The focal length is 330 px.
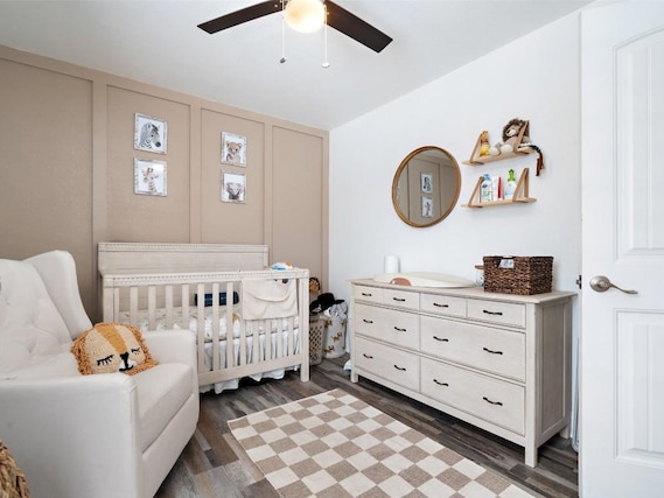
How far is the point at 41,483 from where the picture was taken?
3.43 ft

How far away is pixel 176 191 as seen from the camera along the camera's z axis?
9.72 ft

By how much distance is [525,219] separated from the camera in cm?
219

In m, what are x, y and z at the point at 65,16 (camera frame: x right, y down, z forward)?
(-1.63, -1.42, 1.95)

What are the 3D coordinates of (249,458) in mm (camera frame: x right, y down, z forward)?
(-426, 1073, 1664)

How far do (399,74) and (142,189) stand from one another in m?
2.35

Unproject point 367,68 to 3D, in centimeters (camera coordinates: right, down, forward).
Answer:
(27, -140, 255)

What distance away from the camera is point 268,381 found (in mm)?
2673

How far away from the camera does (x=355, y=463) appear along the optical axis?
1.65m

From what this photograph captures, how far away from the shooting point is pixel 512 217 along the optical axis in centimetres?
226

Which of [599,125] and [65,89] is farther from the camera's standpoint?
[65,89]

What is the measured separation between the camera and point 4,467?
0.70m

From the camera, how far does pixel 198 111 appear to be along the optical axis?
9.96 ft

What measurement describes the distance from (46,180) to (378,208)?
9.08ft

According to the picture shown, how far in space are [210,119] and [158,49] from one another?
0.85 m

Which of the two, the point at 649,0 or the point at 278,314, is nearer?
the point at 649,0

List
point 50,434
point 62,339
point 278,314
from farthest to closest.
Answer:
point 278,314 > point 62,339 > point 50,434

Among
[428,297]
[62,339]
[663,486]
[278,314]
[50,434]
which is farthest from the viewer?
[278,314]

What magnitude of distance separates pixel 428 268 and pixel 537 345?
1.15m

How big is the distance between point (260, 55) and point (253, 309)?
6.15 ft

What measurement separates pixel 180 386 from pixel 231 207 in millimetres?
2051

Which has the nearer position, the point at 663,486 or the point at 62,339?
the point at 663,486

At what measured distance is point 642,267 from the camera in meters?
1.29
